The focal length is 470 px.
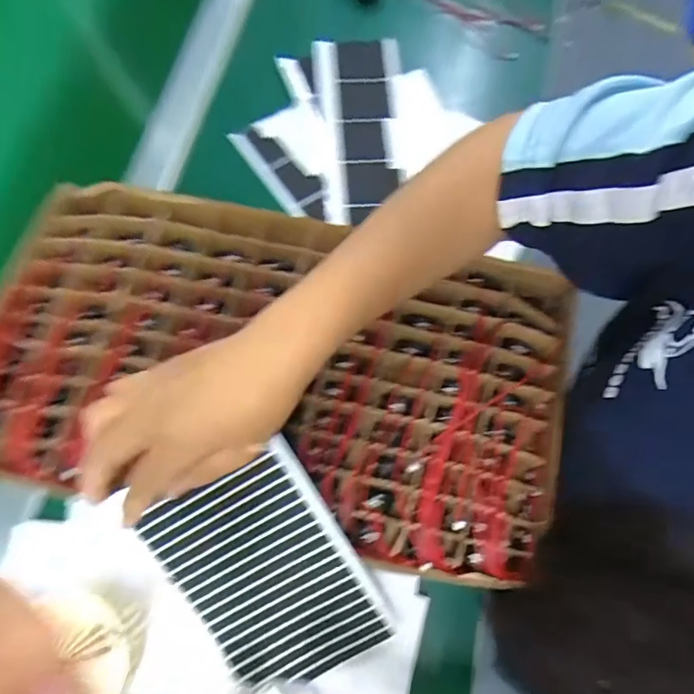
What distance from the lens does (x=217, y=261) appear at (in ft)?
1.312

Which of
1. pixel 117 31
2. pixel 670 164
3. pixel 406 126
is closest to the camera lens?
pixel 670 164

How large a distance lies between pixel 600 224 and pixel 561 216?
0.080ft

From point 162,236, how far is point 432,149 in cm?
28.6

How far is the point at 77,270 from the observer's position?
1.322ft

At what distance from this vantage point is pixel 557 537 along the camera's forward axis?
0.275 meters

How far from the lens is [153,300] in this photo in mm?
388

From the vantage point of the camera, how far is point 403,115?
54.0cm

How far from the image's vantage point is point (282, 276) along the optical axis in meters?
0.401

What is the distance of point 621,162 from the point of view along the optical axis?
256 mm

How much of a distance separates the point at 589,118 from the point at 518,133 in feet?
0.125

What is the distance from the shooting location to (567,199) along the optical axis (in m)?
0.281

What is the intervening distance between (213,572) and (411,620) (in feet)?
0.469

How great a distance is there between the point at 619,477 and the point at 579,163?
0.574 ft

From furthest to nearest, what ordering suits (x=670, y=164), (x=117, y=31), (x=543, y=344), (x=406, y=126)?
1. (x=117, y=31)
2. (x=406, y=126)
3. (x=543, y=344)
4. (x=670, y=164)

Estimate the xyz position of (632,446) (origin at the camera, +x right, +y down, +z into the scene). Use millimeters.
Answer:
(154, 55, 243)

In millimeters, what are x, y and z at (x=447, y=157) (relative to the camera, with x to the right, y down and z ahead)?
(66, -119, 325)

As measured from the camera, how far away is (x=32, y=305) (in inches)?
15.23

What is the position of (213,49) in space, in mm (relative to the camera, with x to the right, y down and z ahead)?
(-292, -640, 1172)

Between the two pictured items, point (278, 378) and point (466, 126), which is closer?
point (278, 378)

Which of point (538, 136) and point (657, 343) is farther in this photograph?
point (538, 136)

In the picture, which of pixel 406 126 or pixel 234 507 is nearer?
pixel 234 507

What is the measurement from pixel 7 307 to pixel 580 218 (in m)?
0.406
